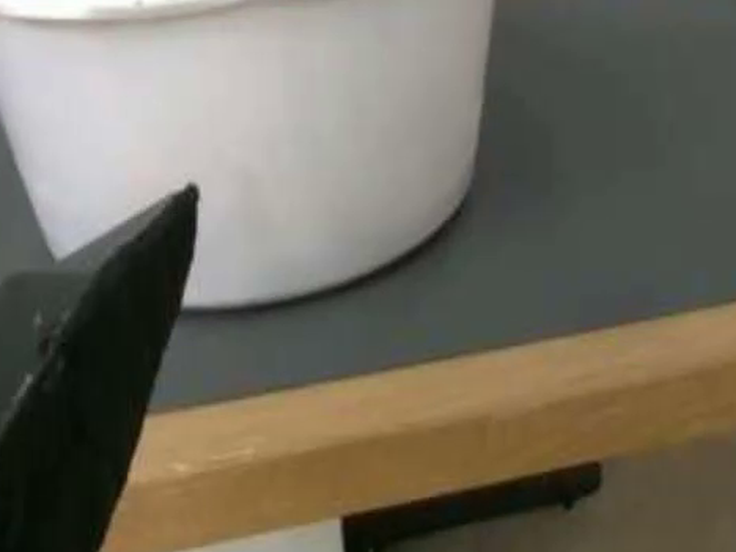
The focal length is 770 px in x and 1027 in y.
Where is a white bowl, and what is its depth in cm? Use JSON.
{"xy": [269, 41], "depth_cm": 23.7}
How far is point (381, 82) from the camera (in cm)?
26.3
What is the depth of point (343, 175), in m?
0.271
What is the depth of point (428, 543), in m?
1.329
